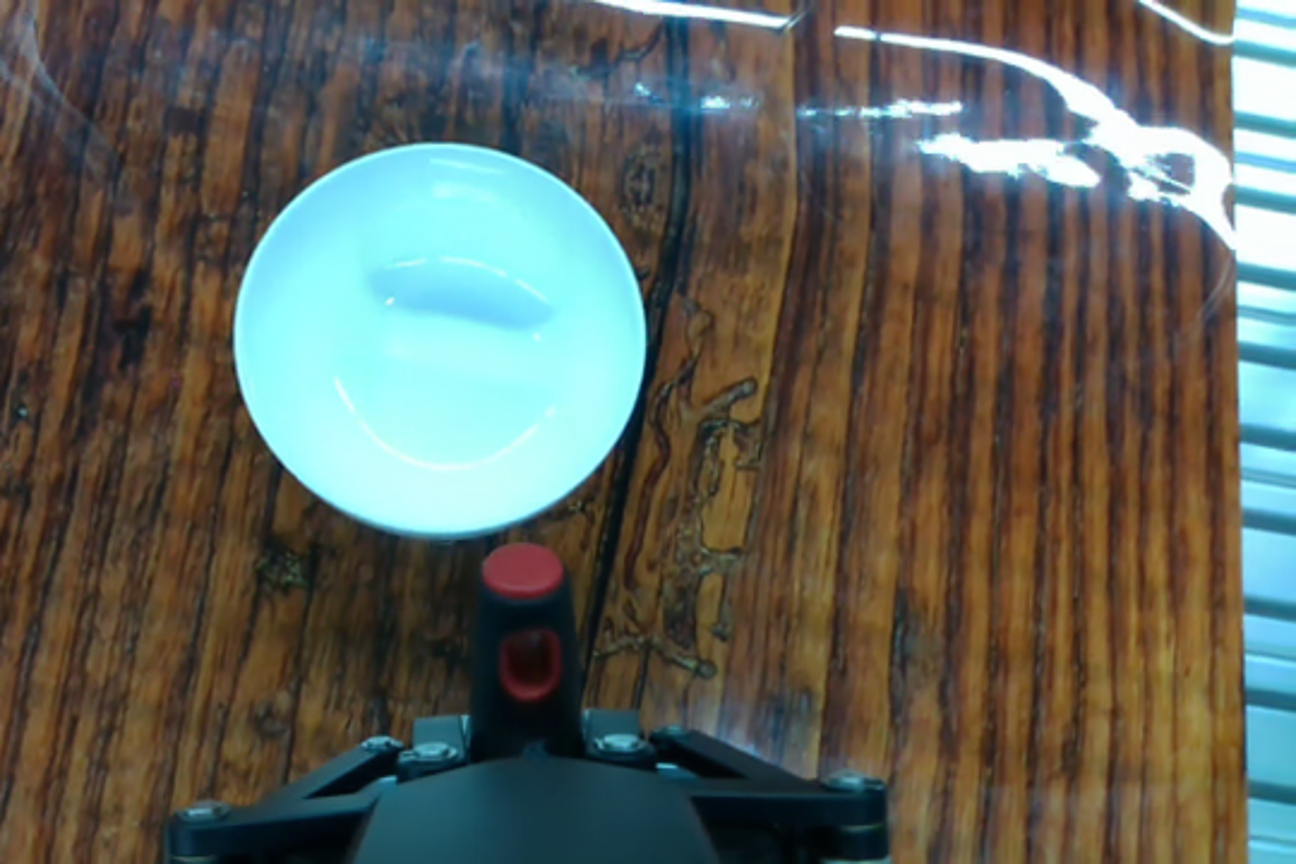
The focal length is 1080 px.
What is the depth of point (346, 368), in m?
0.460
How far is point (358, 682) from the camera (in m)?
0.452
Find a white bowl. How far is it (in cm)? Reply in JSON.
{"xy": [440, 315], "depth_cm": 47.3}
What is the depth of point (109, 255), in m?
0.482
